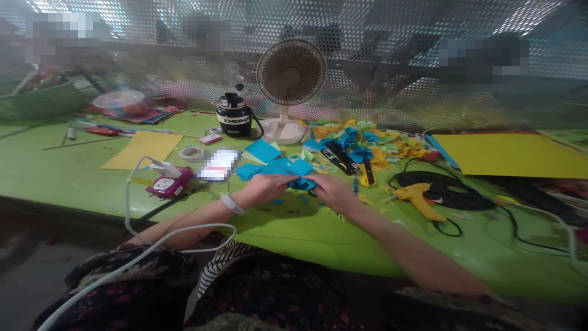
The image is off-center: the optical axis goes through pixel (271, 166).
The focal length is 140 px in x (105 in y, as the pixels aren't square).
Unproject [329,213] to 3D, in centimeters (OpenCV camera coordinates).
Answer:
(13.3, 14.2, 32.9)

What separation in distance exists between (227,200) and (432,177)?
1.928 feet

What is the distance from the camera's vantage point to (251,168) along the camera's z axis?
42.1 cm

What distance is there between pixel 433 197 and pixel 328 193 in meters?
0.344

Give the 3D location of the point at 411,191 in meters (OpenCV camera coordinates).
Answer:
(0.354, 0.081, 0.362)

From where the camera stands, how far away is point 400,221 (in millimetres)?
323

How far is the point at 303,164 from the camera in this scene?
412mm

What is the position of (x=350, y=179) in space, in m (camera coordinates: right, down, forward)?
(0.225, 0.047, 0.409)

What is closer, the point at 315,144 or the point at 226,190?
the point at 226,190

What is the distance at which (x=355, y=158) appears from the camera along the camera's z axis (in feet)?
1.578

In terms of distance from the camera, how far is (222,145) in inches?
19.56

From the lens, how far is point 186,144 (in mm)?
502

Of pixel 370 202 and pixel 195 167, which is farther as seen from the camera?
pixel 195 167

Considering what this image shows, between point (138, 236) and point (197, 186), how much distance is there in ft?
0.533

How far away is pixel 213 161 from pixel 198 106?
468 millimetres

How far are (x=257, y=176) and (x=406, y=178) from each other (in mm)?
448

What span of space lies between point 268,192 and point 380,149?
0.456 meters

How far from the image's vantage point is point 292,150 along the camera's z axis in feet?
1.646

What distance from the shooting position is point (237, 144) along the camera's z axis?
505 millimetres

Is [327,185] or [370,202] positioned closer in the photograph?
[327,185]

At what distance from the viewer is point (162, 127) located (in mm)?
570

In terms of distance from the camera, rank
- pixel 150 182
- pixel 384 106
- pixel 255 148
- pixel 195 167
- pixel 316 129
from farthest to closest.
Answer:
pixel 384 106
pixel 316 129
pixel 255 148
pixel 195 167
pixel 150 182

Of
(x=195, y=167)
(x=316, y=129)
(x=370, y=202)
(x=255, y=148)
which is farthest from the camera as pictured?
(x=316, y=129)
